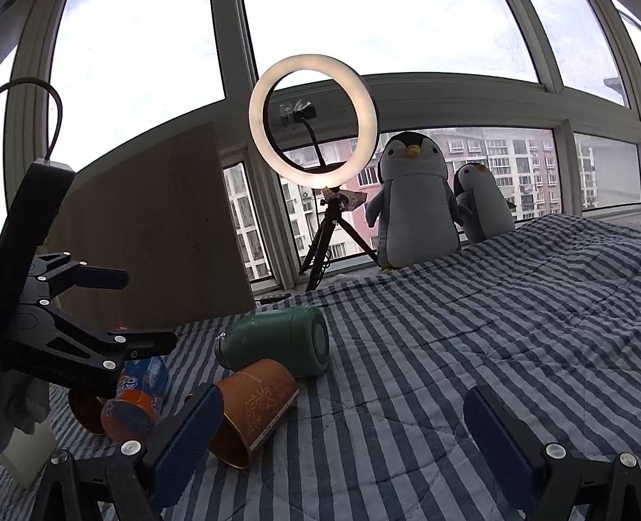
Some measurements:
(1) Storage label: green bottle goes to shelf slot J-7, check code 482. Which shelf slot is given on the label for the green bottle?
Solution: Shelf slot J-7
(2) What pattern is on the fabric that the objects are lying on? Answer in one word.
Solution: Striped
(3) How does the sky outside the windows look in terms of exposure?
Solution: The sky is very bright and looks mostly washed out to white.
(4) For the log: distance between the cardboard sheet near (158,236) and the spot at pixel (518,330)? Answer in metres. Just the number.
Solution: 0.644
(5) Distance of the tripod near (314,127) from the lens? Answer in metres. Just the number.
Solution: 0.563
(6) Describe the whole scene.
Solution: Several containers, including a green bottle and a brown paper cup, lie on a blue and grey striped cover, with black gripper parts visible in the foreground. Behind them are a lit ring light on a tripod and two plush penguins in front of large windows. Buildings can be seen outside.
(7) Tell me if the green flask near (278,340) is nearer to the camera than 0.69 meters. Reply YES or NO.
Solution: YES.
